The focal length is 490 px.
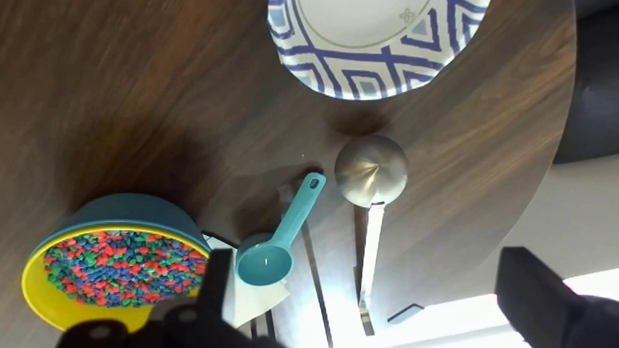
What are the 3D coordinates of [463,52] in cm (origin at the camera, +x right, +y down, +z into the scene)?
(12.2, -9.6, 40.9)

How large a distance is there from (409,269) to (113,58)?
427 millimetres

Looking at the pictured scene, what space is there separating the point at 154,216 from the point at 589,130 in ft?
3.62

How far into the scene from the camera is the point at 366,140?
0.43m

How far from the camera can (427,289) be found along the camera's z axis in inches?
26.01

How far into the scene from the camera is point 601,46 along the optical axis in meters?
1.13

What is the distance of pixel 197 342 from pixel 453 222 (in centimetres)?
50.0

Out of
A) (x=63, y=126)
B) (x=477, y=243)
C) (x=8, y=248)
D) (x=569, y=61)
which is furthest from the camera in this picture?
(x=477, y=243)

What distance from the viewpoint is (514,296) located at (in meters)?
0.15

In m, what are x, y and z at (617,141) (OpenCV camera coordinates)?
(0.723, -0.074, 1.223)

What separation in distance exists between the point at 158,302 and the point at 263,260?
4.70 inches

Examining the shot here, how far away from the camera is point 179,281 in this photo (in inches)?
18.67

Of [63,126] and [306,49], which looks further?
[63,126]

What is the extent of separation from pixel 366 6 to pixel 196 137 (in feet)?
0.57

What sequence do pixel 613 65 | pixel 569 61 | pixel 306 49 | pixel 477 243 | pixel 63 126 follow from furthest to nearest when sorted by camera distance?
pixel 613 65 → pixel 477 243 → pixel 569 61 → pixel 63 126 → pixel 306 49

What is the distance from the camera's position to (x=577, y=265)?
111.9 centimetres

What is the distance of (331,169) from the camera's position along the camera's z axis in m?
0.48

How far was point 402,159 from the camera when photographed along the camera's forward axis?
0.43 m

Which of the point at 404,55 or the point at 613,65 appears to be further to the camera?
the point at 613,65

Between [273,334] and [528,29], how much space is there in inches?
18.86

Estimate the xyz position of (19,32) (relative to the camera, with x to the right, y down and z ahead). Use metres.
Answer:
(-0.201, -0.098, 0.335)

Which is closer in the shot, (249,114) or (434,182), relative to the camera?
(249,114)

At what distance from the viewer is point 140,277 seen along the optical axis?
46.2 centimetres
